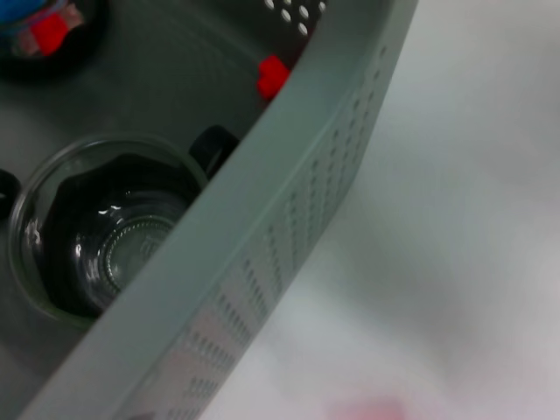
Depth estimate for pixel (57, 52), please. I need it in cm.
26.4
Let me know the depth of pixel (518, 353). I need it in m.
0.222
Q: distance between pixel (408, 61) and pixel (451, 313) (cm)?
12.5
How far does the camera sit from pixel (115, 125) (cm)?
26.1
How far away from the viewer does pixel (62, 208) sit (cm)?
21.3
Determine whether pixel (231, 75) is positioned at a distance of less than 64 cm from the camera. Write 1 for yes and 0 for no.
1
